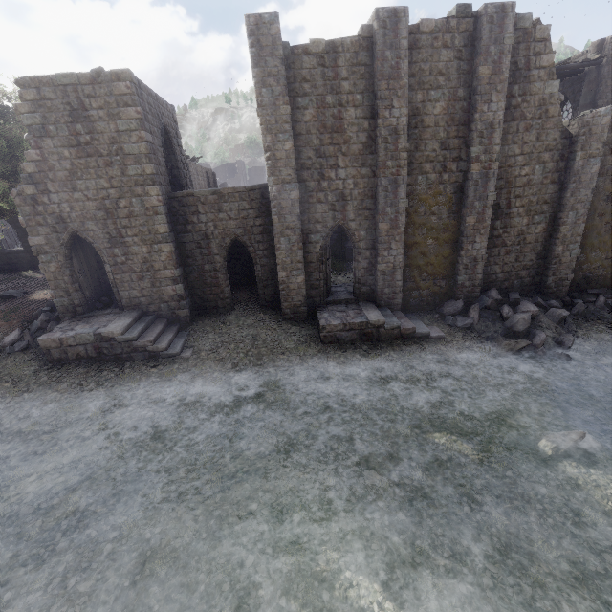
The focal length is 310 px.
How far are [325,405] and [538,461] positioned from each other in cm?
673

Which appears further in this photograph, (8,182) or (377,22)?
(8,182)

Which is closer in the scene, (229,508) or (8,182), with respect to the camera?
(229,508)

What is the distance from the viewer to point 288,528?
766 cm

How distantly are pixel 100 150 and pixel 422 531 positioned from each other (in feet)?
56.7

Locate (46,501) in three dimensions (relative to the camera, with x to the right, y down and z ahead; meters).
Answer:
(-7.15, 5.38, 8.42)

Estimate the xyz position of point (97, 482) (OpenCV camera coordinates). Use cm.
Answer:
(-610, 515, 893)

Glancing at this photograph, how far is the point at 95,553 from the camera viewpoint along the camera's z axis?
23.9ft

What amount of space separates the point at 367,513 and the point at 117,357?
1181 centimetres

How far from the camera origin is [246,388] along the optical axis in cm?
1229

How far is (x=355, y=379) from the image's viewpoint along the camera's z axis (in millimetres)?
12578

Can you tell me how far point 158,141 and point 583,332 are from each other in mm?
22373

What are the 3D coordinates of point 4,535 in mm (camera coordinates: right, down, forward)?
(-7583, 5757, 7691)

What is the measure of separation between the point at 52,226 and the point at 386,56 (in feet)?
52.0

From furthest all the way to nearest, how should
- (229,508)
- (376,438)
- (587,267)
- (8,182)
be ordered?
(587,267) > (8,182) > (376,438) > (229,508)

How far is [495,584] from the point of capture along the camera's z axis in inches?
256

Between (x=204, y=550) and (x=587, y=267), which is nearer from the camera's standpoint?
(x=204, y=550)

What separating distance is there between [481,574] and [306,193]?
1398 centimetres

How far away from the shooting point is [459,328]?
603 inches

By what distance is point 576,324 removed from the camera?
15.6 meters

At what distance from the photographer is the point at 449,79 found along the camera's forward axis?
13.0 metres

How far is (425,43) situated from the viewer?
491 inches

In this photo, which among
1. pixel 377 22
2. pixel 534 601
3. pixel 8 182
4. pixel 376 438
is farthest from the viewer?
pixel 8 182
